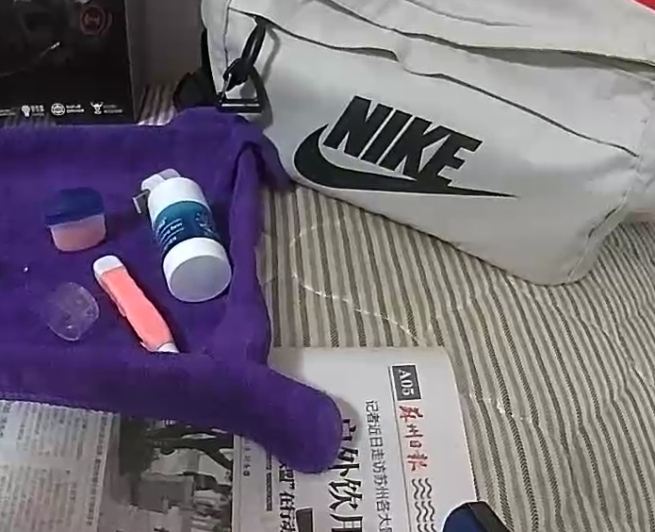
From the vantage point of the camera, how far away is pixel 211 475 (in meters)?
0.247

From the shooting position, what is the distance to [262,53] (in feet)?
1.155

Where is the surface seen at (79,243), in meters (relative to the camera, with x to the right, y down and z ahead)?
(-0.149, -0.016, 0.331)

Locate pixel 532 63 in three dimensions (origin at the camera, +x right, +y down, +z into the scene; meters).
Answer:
(0.128, -0.122, 0.322)

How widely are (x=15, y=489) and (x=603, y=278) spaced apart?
408 millimetres

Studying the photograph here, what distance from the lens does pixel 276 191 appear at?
16.25 inches

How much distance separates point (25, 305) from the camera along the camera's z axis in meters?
0.298

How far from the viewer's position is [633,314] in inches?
15.08

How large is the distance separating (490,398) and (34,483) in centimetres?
23.9

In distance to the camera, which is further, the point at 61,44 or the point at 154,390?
the point at 61,44

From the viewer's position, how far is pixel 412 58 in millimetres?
339

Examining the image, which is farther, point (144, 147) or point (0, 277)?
point (144, 147)

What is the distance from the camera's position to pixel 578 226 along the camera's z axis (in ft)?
1.112

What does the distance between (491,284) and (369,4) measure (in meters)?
0.195

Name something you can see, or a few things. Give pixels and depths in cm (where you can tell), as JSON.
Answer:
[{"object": "purple towel", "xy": [14, 365], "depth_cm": 23.7}, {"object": "blue-and-pink case", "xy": [75, 219], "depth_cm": 31.8}, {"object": "grey Nike bag", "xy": [476, 91], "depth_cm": 32.8}, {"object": "pink pen", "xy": [137, 304], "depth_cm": 29.6}, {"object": "white bottle", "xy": [186, 238], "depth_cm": 30.5}, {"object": "clear cap", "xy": [73, 313]}]

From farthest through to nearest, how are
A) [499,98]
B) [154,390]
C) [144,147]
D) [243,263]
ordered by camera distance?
[144,147] > [499,98] > [243,263] > [154,390]

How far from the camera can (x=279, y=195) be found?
1.343ft

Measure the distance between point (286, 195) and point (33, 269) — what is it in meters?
0.180
